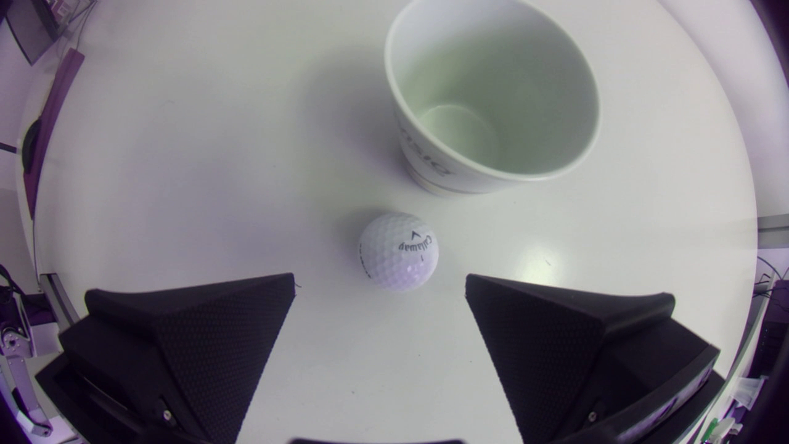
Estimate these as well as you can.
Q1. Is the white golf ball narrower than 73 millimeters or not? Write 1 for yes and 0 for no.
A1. 1

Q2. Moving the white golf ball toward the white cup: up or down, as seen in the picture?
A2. up

